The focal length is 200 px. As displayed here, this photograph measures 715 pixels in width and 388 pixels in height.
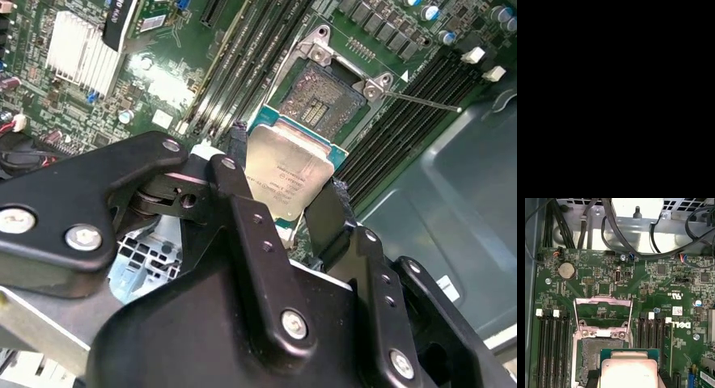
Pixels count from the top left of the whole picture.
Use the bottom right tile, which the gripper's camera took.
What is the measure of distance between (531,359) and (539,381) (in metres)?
0.03

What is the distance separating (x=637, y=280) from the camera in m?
0.26

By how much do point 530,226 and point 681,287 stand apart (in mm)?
203

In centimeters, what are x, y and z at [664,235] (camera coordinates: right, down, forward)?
(6.3, -8.0, 28.2)

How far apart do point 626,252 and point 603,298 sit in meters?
0.07

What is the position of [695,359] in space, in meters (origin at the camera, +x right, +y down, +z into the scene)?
(0.098, 0.087, 0.259)

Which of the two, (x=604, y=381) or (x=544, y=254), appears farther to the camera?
(x=544, y=254)

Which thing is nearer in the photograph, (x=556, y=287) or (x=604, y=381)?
(x=604, y=381)

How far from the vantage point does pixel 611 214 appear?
0.20 metres

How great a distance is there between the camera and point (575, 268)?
0.26m

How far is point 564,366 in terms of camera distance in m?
0.25

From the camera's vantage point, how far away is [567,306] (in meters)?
0.26

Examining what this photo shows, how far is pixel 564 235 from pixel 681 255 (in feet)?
0.51

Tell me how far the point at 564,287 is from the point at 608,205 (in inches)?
4.57

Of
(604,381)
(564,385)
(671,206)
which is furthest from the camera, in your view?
(671,206)

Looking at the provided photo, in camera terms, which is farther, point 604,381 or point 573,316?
point 573,316

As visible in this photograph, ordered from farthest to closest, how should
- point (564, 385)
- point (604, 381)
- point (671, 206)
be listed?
1. point (671, 206)
2. point (564, 385)
3. point (604, 381)

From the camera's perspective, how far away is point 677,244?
28.2 cm

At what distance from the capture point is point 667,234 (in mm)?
283

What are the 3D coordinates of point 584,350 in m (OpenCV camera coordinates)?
(-0.044, 0.072, 0.251)

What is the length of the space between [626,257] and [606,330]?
0.318ft

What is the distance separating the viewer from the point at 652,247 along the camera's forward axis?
27.9 cm

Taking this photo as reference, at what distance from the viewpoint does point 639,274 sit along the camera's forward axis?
0.26 m
